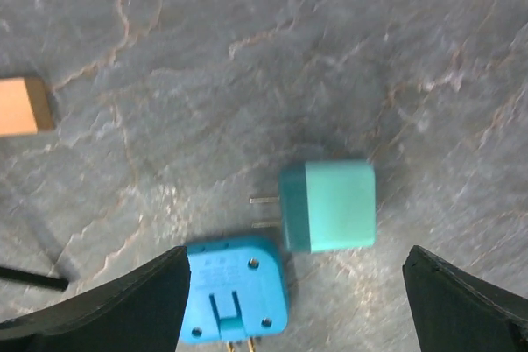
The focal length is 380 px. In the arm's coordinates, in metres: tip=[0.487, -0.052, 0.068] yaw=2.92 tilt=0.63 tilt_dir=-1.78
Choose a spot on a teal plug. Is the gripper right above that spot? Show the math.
Teal plug: at (327, 188)
Where the gripper would land: (298, 229)
Offset right in the picture ~ 0.014 m
Offset up in the picture ~ 0.021 m
Picture right, in the arm's axes = (cos(yaw), sin(yaw)) = (cos(2.92), sin(2.92)) = (-0.976, 0.220)
Picture up, in the arm's axes = (-sin(yaw), cos(yaw)) = (-0.220, -0.976)
Move = offset right * picture right + offset up * picture up = 0.014 * (-0.976, 0.220) + 0.021 * (-0.220, -0.976) = (-0.018, -0.017) m
New position = tip + move = (0.487, -0.052) + (-0.018, -0.017) = (0.469, -0.069) m
Length of the move = sqrt((-0.018)**2 + (-0.017)**2) = 0.025 m
Lined up (within 0.02 m)? 0.025 >= 0.02, so no
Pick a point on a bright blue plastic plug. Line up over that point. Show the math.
Bright blue plastic plug: at (236, 301)
Where the gripper would land: (298, 229)
Offset right in the picture ~ -0.034 m
Offset up in the picture ~ -0.047 m
Picture right, in the arm's axes = (cos(yaw), sin(yaw)) = (cos(2.92), sin(2.92)) = (-0.976, 0.220)
Picture up, in the arm's axes = (-sin(yaw), cos(yaw)) = (-0.220, -0.976)
Move = offset right * picture right + offset up * picture up = -0.034 * (-0.976, 0.220) + (-0.047) * (-0.220, -0.976) = (0.044, 0.038) m
New position = tip + move = (0.487, -0.052) + (0.044, 0.038) = (0.531, -0.014) m
Length of the move = sqrt(0.044**2 + 0.038**2) = 0.058 m
Lined up before the move (within 0.02 m)? 0.058 >= 0.02, so no
